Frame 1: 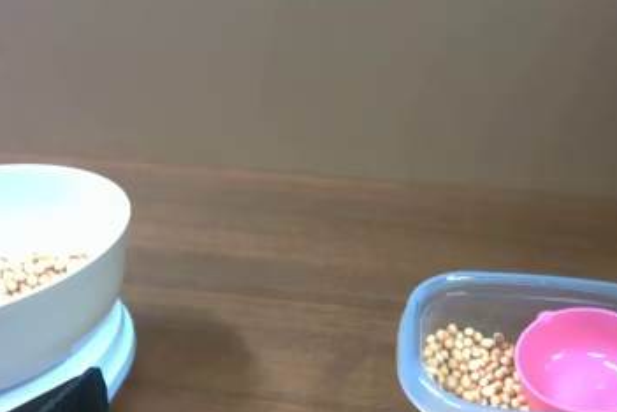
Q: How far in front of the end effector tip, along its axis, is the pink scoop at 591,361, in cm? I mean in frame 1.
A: approximately 18.7 centimeters
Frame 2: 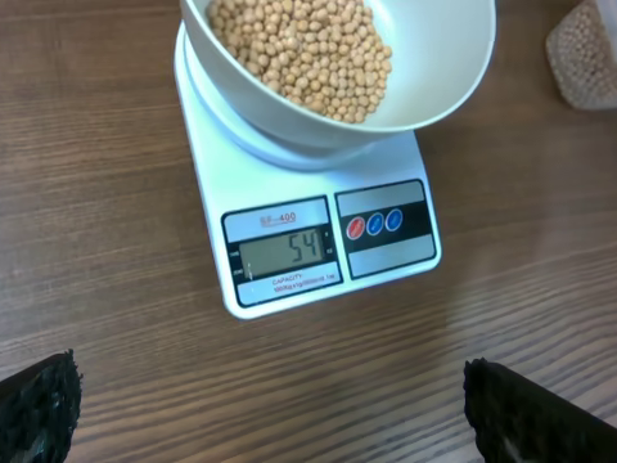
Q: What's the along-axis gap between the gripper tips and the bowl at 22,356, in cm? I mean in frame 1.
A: approximately 14.0 centimeters
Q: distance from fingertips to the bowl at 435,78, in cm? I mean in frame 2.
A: approximately 20.6 centimeters
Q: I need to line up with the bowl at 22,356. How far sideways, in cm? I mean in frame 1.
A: 17.4 centimeters to the left
